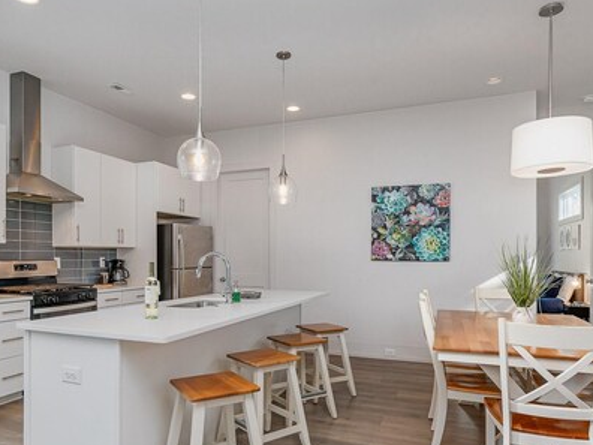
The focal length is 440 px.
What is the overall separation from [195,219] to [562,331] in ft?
15.9

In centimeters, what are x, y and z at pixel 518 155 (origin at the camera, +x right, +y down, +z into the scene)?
(134, -40, 277)

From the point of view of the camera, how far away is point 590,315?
573 cm

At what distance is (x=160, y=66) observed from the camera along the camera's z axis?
3855mm

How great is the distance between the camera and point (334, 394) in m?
3.59

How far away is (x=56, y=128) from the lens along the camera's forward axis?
14.4ft

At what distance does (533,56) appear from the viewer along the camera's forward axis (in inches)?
149

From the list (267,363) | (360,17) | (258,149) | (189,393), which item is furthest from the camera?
(258,149)

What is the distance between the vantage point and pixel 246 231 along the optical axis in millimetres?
5684

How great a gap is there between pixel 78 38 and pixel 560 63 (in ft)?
12.8

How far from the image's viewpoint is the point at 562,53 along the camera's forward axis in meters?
3.74

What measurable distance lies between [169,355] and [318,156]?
3.62 meters

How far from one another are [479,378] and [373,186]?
2795 millimetres

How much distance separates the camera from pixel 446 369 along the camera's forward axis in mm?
2980

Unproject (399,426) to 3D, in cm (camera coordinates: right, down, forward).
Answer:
(69, 139, 291)

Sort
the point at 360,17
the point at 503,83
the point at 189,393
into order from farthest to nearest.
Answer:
the point at 503,83
the point at 360,17
the point at 189,393

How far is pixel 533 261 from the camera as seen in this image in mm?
4185

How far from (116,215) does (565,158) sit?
4.05 metres

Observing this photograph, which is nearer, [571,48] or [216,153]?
[216,153]

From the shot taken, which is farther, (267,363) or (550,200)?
(550,200)

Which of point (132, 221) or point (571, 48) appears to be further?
point (132, 221)

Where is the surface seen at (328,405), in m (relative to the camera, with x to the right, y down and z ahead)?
(0.23, 1.32, 3.05)

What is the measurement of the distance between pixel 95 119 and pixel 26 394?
3.67 metres
